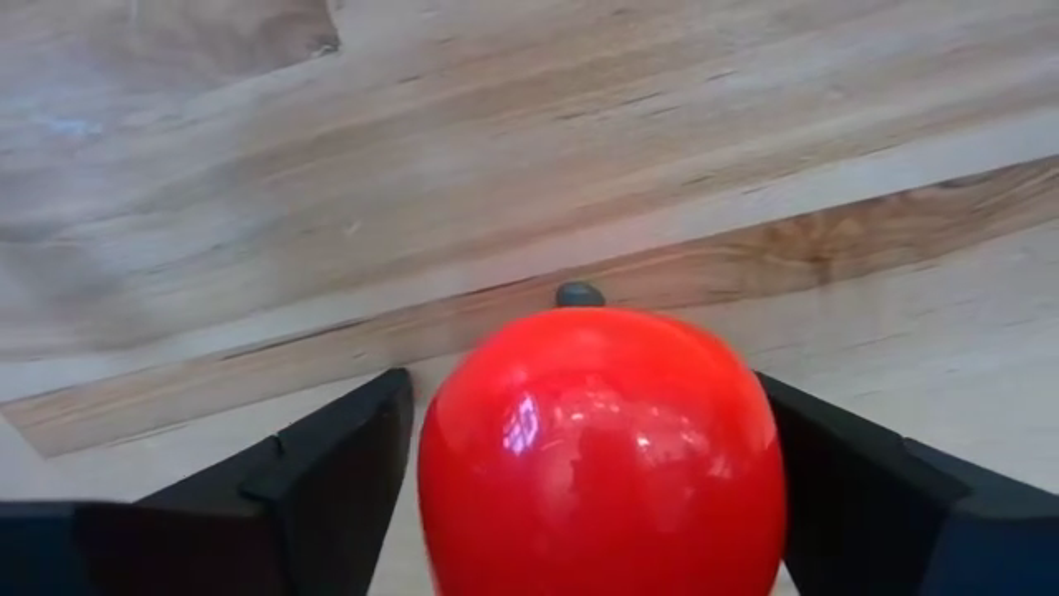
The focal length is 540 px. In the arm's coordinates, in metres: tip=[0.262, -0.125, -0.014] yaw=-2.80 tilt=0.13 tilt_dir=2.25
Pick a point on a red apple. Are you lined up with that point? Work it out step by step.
Red apple: pixel (599, 451)
Going straight down, the gripper lands at: (583, 396)
Gap right in the image ≈ -0.003 m
Gap up in the image ≈ 0.019 m (as if seen from straight overhead; perspective puts the point's pixel below the landing spot)
Image right, in the arm's axes = (cos(yaw), sin(yaw)) = (cos(-2.80), sin(-2.80)) = (-0.942, -0.335)
Image up, in the arm's axes = (-sin(yaw), cos(yaw)) = (0.335, -0.942)
Move = gap right * image right + gap up * image up = -0.003 * (-0.942, -0.335) + 0.019 * (0.335, -0.942) = (0.009, -0.017) m
Goal = tip + move = (0.262, -0.125) + (0.009, -0.017) = (0.271, -0.142) m
Distance to move = sqrt(0.009^2 + (-0.017)^2) = 0.019 m
Lined up (within 0.02 m)? 0.019 < 0.02, so yes
